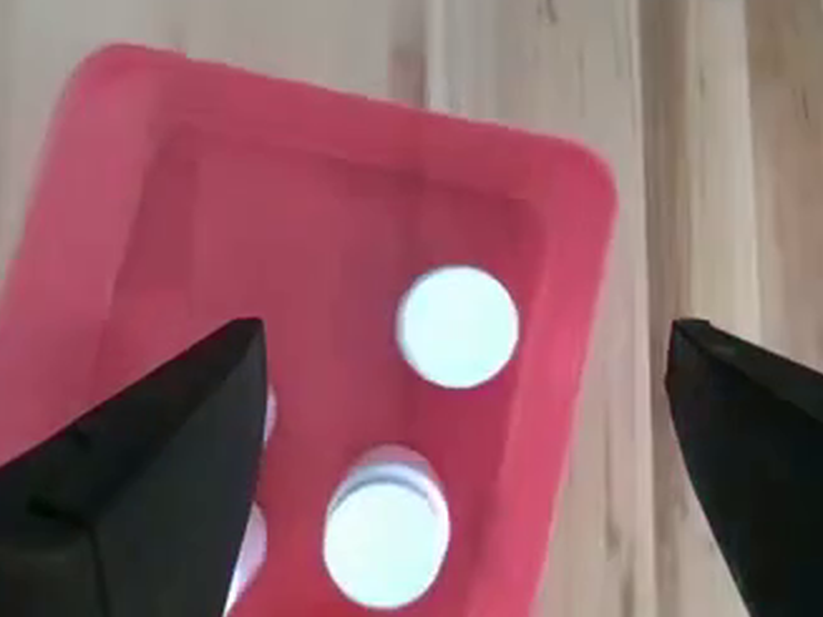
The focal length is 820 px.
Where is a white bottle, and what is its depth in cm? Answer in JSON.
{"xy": [383, 550], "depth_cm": 23.7}
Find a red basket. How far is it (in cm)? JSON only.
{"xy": [250, 195], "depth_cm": 32.6}
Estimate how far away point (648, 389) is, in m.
0.312
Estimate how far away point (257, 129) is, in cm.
32.8
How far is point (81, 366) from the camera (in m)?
0.313
